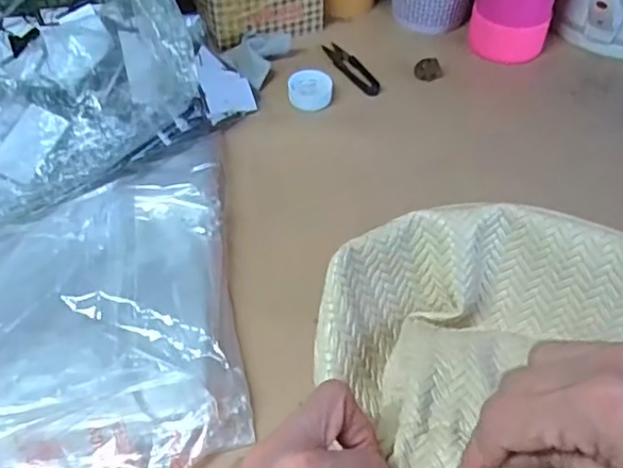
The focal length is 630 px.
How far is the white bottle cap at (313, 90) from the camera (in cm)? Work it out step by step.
Edges: (287, 89), (333, 89)
Actual size ≈ 4.4 cm
Apparent size = 333 - 287 = 46 px
Distance from the camera = focal length × actual size / apparent size = 630 × 4.4 / 46 = 60.3 cm
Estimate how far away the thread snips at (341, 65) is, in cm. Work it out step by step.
Edges: (322, 44), (376, 95)
Actual size ≈ 7.6 cm
Apparent size = √((376 - 322)² + (95 - 44)²) = 74 px
Distance from the camera = focal length × actual size / apparent size = 630 × 7.6 / 74 = 64.7 cm
